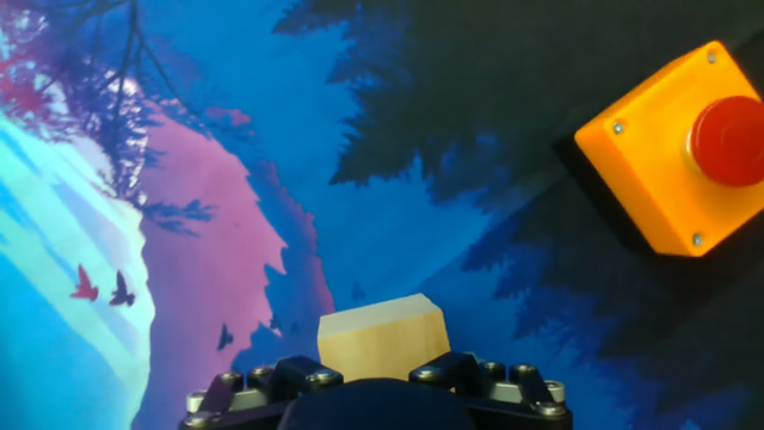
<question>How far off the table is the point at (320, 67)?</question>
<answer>approximately 0.0 cm</answer>
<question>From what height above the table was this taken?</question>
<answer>approximately 30.1 cm</answer>
